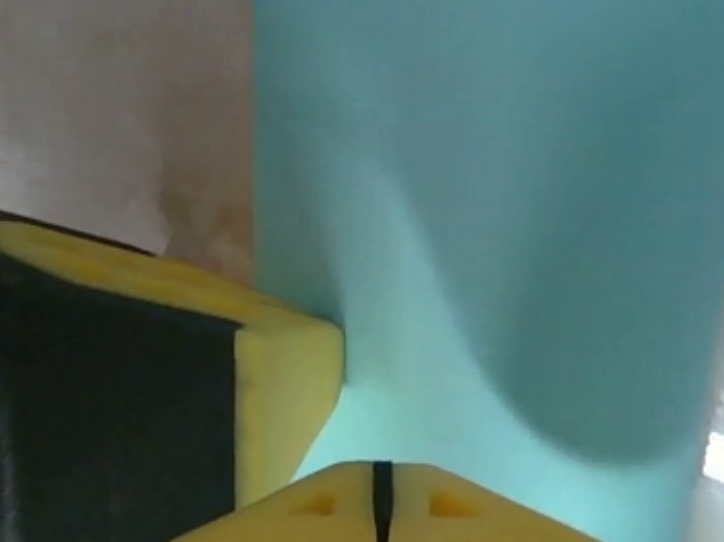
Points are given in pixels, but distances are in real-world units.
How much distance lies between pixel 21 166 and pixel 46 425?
0.094 metres

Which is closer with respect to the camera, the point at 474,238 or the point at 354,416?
the point at 474,238

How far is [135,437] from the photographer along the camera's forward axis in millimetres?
115

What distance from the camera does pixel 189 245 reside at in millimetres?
165

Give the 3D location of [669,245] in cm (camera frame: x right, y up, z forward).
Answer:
(4.5, 0.4, 11.7)

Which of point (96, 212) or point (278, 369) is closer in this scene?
point (278, 369)

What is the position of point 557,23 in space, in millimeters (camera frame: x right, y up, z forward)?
(28, 36, 114)

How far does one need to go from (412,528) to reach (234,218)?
92mm

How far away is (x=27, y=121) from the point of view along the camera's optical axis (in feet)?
0.584

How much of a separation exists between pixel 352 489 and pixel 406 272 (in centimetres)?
6.1

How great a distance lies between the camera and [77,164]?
0.174m

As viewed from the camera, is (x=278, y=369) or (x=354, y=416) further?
(x=354, y=416)

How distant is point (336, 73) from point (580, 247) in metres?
0.049

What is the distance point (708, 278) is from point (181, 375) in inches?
3.00

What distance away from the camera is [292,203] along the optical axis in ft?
0.487

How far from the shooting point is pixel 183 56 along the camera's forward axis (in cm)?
15.0

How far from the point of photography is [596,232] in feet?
0.399

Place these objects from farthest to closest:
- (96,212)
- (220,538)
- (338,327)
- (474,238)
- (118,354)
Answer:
(96,212) → (338,327) → (474,238) → (118,354) → (220,538)

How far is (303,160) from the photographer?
144 millimetres

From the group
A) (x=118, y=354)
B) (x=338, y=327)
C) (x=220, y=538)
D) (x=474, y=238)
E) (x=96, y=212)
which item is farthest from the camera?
(x=96, y=212)

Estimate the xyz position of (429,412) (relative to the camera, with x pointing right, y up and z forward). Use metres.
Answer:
(0.012, -0.025, 0.148)

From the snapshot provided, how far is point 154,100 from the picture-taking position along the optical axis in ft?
0.516
